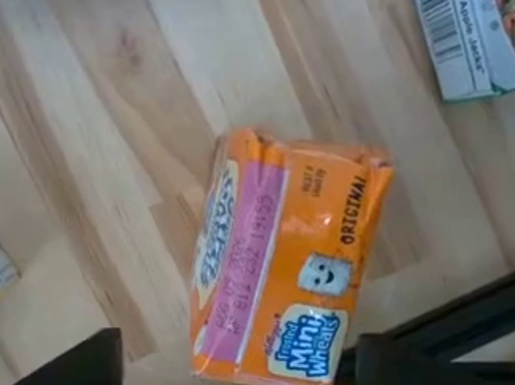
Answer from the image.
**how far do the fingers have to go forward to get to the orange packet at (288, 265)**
~3.0 cm

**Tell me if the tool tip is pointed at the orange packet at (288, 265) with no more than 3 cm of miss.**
Yep

